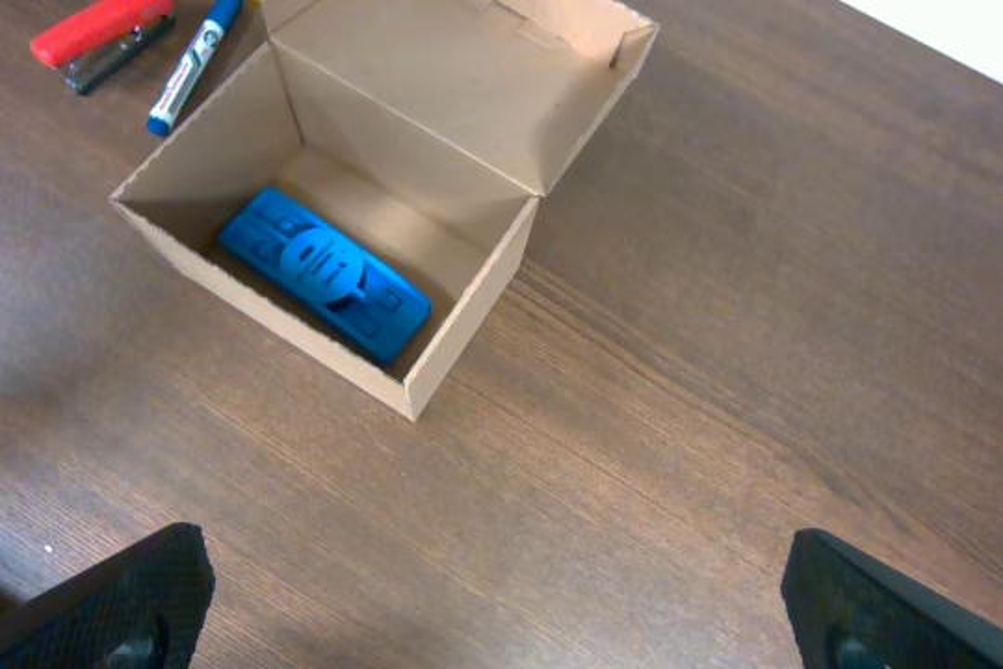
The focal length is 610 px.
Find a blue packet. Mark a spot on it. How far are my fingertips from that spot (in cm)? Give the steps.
Where the fingertips would meet: pixel (498, 554), depth ≈ 9.5 cm
Blue packet: pixel (275, 235), depth ≈ 40.2 cm
Ahead = object depth − fingertip depth = 40.2 − 9.5 = 30.7 cm
Right of the fingertips ≈ -15.0 cm
Down from the fingertips ≈ -10.0 cm
Total distance = √(ahead² + right² + down²) = √(30.7² + (-15.0)² + (-10.0)²) = 35.6 cm
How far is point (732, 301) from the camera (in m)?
0.448
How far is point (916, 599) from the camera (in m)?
0.069
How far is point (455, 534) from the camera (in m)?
0.379
